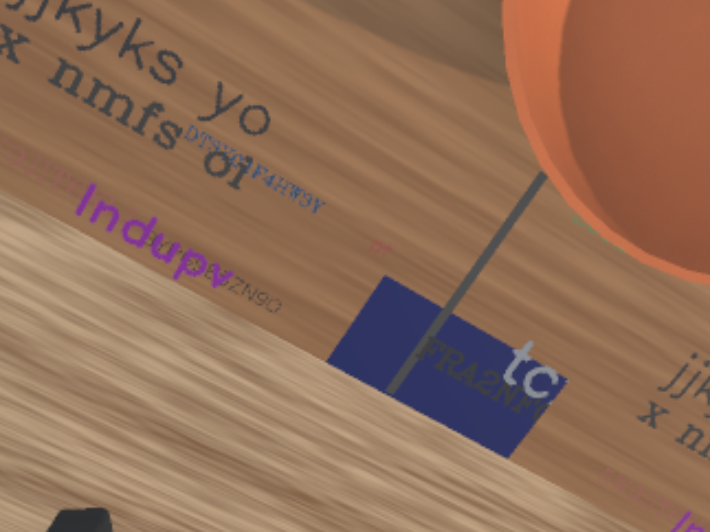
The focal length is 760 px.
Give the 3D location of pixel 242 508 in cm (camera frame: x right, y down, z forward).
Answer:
(-4.4, 9.7, 31.8)

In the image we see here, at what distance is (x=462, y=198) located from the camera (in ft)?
0.867

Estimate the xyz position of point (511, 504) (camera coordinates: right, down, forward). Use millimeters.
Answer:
(65, 98, 315)

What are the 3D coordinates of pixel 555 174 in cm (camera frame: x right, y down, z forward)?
(5.4, -2.4, 19.8)

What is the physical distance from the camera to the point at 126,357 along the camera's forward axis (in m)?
0.294

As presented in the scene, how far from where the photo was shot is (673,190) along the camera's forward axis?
235mm

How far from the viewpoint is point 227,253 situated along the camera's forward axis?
27.5cm

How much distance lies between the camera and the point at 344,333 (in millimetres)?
285

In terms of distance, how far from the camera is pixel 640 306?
27.8 centimetres

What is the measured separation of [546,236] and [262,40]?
12.0 cm

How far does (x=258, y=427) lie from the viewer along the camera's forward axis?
30.4 centimetres

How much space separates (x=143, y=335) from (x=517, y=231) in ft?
0.467

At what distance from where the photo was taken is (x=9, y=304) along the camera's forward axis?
0.941ft

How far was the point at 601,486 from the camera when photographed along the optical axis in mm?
308
